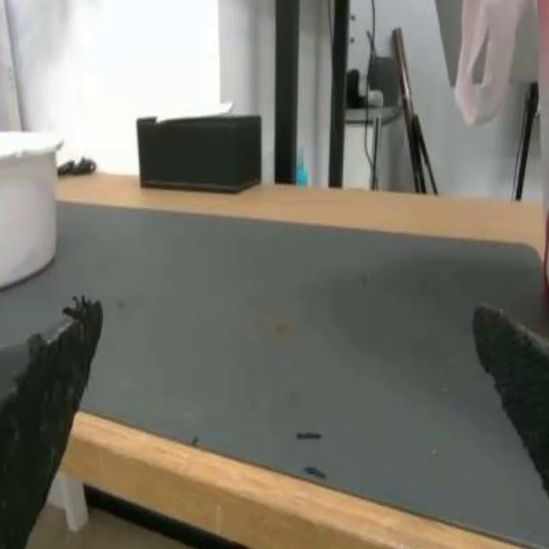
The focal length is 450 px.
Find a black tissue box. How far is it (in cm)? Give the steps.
Position in the image: (210, 154)
Edges: (138, 155), (260, 153)
Size in pixels = √((260 − 138)² + (155 − 153)²) = 122 px
Physical size ≈ 22.6 cm
Depth = focal length × physical size / size in pixels = 450 × 22.6 / 122 = 83.4 cm
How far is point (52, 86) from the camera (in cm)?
101.9
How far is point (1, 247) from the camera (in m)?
0.419
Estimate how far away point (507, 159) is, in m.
2.767
